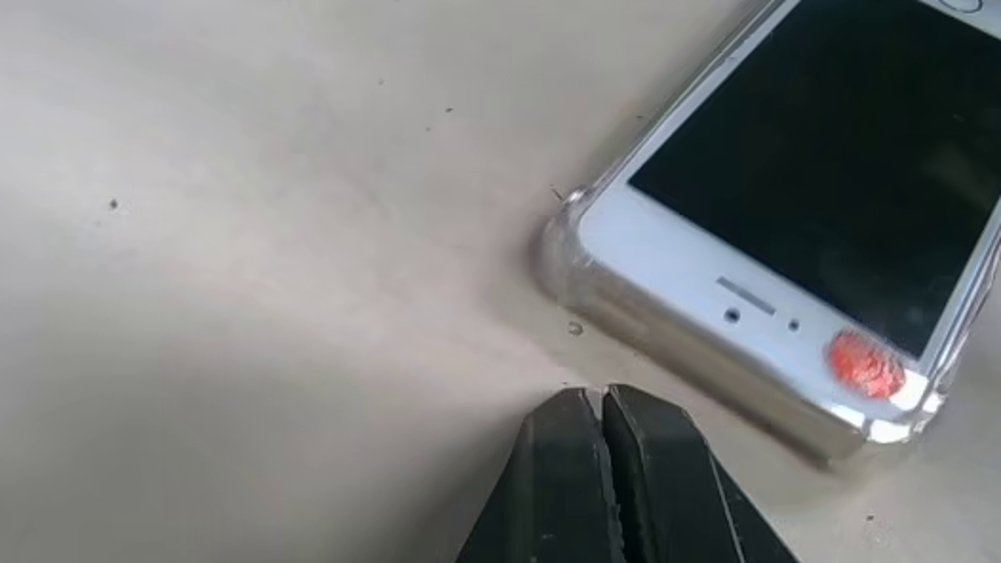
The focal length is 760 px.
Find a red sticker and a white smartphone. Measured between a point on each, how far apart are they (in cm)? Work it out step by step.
Red sticker: at (866, 368), depth ~ 10.1 cm
White smartphone: at (790, 242), depth ~ 11.1 cm
Difference across the image ~ 2.0 cm
Depth difference = 11.1 - 10.1 = 1.0 cm
Straight-line distance = sqrt(difference across the image**2 + depth difference**2) = sqrt(2.0**2 + 1.0**2) = 2.2 cm
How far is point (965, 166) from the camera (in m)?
0.12
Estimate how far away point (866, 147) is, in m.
0.12
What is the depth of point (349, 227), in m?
0.11
